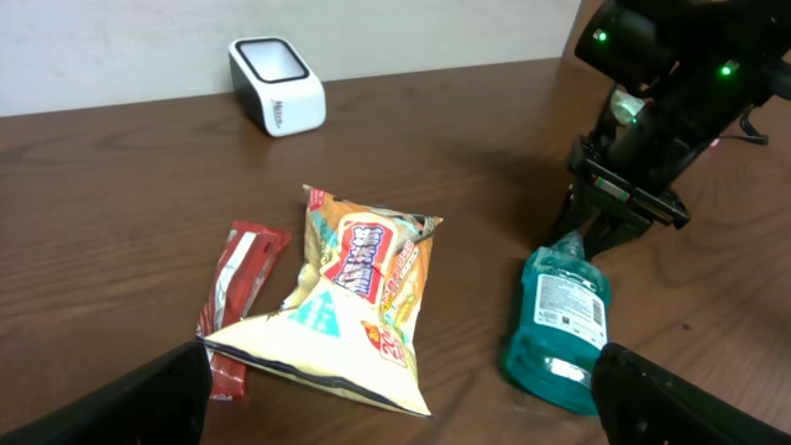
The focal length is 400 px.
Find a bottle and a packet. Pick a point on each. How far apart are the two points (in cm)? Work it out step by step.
Bottle: at (559, 340), depth ≈ 26.2 cm
Packet: at (334, 341), depth ≈ 24.1 cm
Gap across the image ≈ 14.4 cm
Depth gap = 26.2 - 24.1 = 2.1 cm
Distance = sqrt(gap across the image^2 + depth gap^2) = sqrt(14.4^2 + 2.1^2) = 14.6 cm
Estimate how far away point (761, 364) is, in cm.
34.3
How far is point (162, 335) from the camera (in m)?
0.28
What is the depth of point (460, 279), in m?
0.37
